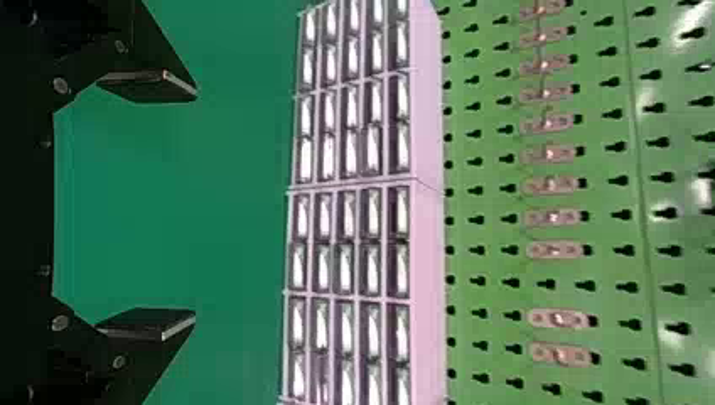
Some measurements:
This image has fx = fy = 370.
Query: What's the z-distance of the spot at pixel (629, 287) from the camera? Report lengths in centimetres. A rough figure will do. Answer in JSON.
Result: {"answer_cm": 50}
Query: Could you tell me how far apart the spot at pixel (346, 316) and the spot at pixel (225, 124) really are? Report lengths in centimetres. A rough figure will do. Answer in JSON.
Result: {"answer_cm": 32}
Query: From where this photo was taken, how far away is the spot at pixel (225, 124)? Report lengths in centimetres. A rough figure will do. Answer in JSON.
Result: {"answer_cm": 50}
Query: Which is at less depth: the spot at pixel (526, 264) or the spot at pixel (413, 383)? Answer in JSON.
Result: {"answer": "spot at pixel (413, 383)"}
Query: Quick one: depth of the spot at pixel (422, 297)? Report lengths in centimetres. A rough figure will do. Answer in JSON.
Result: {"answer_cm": 51}
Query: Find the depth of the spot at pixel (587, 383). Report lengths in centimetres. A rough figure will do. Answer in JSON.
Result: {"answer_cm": 50}
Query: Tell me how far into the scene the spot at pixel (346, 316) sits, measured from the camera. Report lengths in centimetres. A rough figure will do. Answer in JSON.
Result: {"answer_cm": 52}
